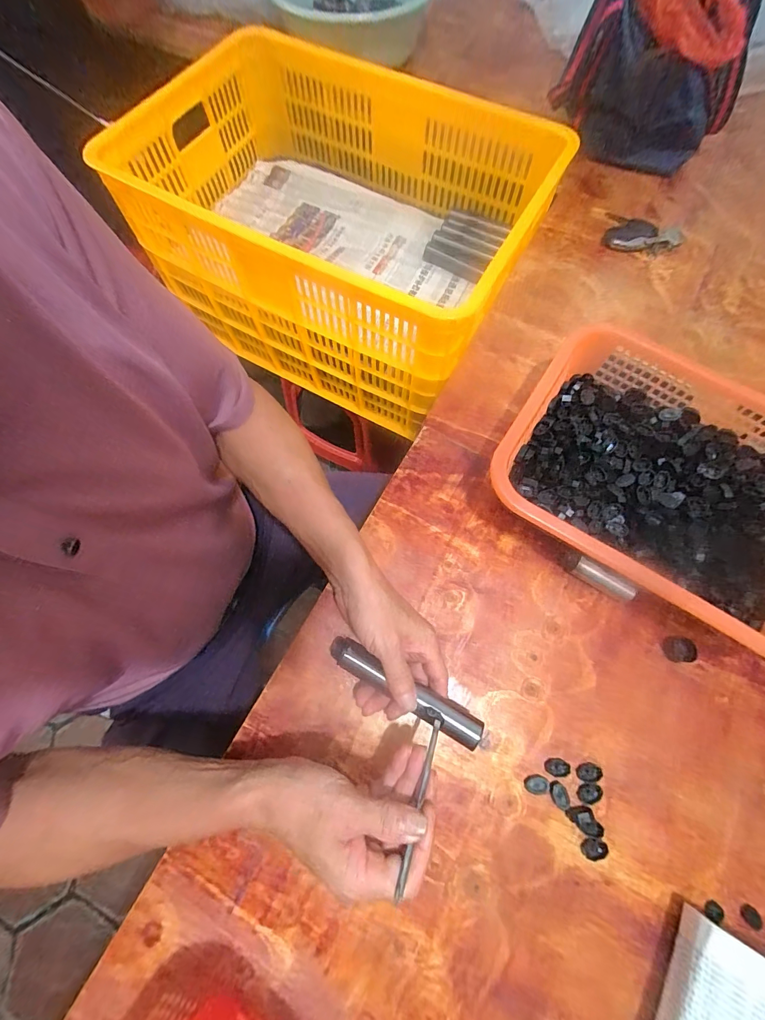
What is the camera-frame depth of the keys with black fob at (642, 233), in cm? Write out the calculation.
Edges: (603, 233), (683, 240)
Real size parallel to the image plane ≈ 12.2 cm
Size in the image = √((683 - 603)² + (240 - 233)²) = 80 px
Focal length ≈ 380 px
Distance = focal length × real size / size in the image = 380 × 12.2 / 80 = 58.0 cm
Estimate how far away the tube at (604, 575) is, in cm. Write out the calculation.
Edges: (564, 557), (635, 597)
Real size parallel to the image plane ≈ 8.9 cm
Size in the image = √((635 - 564)² + (597 - 557)²) = 81 px
Distance = focal length × real size / size in the image = 380 × 8.9 / 81 = 41.8 cm
